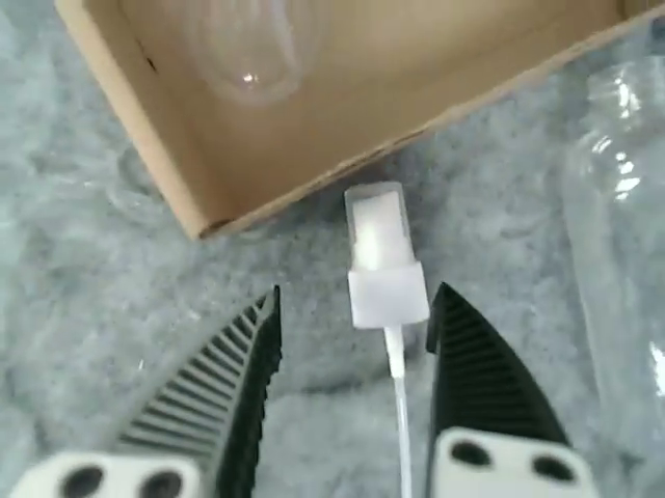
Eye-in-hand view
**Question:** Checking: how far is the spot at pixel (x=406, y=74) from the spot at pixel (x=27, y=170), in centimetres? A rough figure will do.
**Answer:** 14 centimetres.

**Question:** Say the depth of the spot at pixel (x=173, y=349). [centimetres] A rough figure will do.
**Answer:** 17 centimetres.

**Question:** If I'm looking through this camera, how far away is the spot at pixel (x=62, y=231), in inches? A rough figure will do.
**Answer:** 6 inches.

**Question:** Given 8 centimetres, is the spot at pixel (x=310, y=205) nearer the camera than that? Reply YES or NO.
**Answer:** NO.

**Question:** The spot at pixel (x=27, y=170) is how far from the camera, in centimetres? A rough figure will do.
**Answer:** 16 centimetres.

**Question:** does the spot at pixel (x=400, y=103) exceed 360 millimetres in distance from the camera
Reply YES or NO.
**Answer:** NO.

